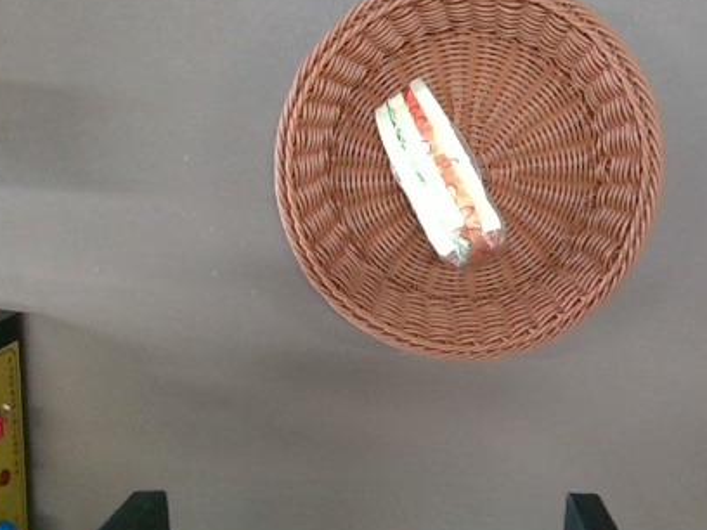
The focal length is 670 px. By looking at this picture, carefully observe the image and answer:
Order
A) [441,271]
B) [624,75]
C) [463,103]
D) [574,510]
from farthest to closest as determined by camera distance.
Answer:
[441,271] → [463,103] → [624,75] → [574,510]

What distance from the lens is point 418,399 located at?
60.4 cm

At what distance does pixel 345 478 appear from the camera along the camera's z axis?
0.628m

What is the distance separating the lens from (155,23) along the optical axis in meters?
0.561

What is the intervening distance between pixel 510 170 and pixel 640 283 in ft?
0.502

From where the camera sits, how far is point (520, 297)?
553mm

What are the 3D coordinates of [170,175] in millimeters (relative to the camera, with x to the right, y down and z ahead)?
(-152, -74, 585)

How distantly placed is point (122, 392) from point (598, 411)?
0.435 meters

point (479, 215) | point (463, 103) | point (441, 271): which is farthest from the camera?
point (441, 271)

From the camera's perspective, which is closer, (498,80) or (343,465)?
(498,80)

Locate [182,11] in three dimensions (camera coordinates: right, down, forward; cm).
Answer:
(-13.4, -20.2, 55.7)

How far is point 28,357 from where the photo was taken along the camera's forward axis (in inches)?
24.98

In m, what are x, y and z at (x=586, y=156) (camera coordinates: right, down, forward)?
(0.189, -0.088, 0.532)

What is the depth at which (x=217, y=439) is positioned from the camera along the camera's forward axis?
633 millimetres

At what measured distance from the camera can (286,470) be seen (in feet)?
2.075

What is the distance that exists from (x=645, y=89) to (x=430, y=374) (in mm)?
296

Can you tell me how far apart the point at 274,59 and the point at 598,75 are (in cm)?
25.6

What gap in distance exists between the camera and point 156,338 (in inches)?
24.33

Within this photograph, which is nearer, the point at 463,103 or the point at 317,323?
the point at 463,103

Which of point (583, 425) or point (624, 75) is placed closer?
point (624, 75)

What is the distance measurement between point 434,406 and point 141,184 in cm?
31.9

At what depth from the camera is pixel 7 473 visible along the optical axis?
1.996 ft

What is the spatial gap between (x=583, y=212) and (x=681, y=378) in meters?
0.182
